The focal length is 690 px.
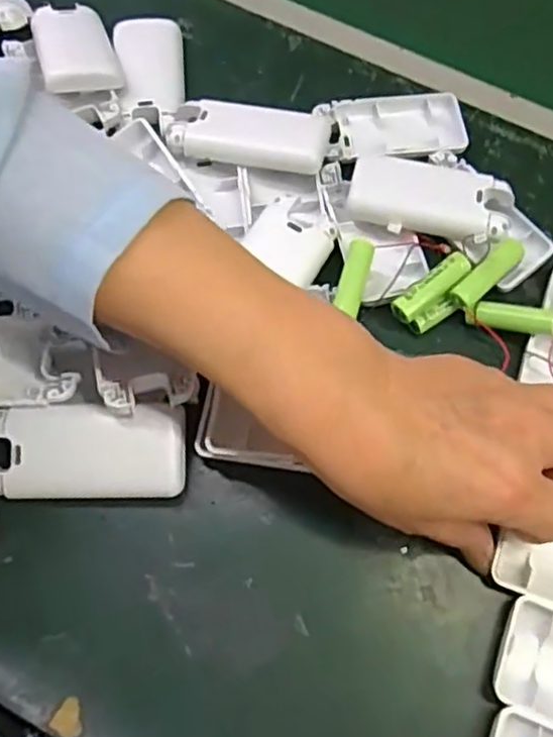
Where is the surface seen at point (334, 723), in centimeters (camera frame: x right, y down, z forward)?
(2.8, 15.6, 32.8)

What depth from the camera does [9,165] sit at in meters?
0.26

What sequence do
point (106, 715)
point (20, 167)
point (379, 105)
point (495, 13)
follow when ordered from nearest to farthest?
point (20, 167) < point (106, 715) < point (379, 105) < point (495, 13)

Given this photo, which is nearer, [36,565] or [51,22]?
[36,565]

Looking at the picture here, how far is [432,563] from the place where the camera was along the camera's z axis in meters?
0.35

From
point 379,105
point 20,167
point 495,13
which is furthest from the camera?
point 495,13

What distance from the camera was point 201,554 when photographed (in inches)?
14.00

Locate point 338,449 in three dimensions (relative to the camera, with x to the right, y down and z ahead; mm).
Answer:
(25, 30, 272)

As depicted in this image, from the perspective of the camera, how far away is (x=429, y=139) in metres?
0.42

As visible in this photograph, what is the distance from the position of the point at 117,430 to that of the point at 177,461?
0.03 meters

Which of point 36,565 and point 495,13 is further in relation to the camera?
point 495,13

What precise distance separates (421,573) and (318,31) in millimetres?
356

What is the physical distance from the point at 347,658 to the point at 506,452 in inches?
5.04

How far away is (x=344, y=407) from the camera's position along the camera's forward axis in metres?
0.27

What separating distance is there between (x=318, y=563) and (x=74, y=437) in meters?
0.13

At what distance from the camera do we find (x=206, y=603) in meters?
0.35

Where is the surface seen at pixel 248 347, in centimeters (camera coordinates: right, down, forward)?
(-1.0, -0.9, 26.8)

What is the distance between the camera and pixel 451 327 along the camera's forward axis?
386 millimetres

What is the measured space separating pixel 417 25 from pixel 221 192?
0.32 meters

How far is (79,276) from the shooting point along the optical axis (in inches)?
10.67

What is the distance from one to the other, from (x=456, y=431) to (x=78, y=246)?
0.537 feet

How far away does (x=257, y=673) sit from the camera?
337 millimetres

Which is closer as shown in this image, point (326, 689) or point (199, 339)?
point (199, 339)
